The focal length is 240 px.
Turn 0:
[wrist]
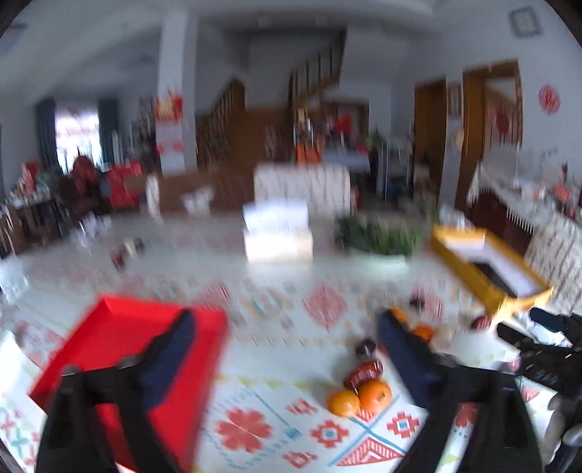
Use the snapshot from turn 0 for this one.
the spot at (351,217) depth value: 0.556 metres.
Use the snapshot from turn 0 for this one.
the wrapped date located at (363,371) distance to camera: 0.212 metres.
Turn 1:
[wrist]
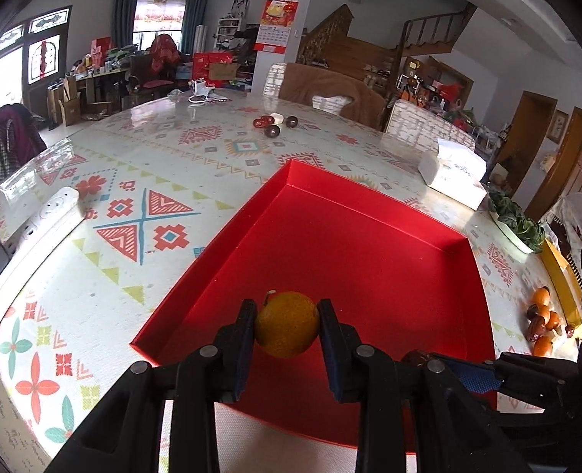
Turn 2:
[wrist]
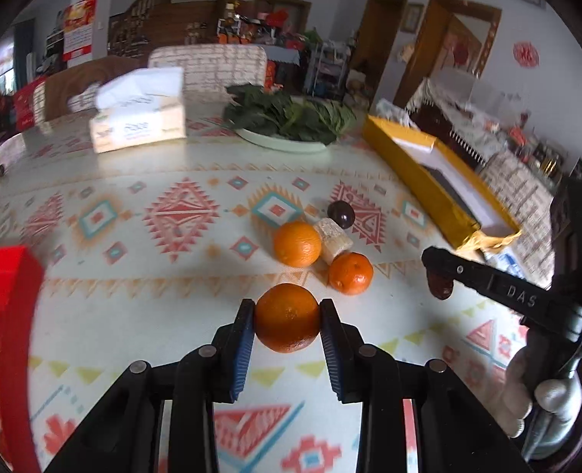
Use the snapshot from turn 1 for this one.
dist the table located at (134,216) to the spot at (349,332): 0.214 metres.
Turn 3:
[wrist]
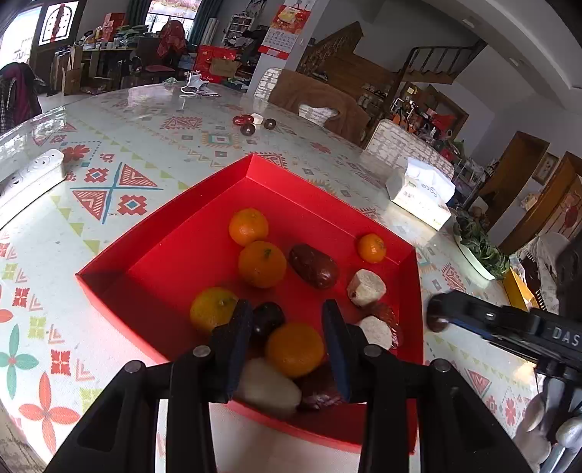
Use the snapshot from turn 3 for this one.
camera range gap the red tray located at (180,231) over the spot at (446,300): 0.054 metres.
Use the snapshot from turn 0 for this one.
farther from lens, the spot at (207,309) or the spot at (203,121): The spot at (203,121).
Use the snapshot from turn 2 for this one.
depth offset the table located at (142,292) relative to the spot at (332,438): 0.039 metres.
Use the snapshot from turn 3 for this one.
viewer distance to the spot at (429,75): 3.210 metres.
